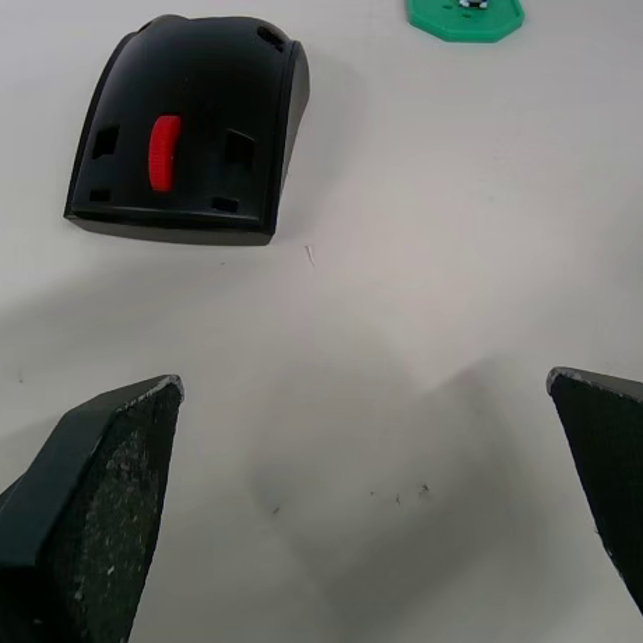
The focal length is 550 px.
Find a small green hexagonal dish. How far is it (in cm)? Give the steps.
Location: (452, 28)
Opposite edges: (410, 20), (523, 20)
Apparent span = 523 - 410 = 113 px
Actual span ≈ 4.5 cm
Distance = focal length · actual span / apparent span = 550 · 4.5 / 113 = 21.9 cm
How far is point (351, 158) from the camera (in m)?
0.172
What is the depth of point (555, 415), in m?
0.124
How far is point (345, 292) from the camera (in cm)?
14.2
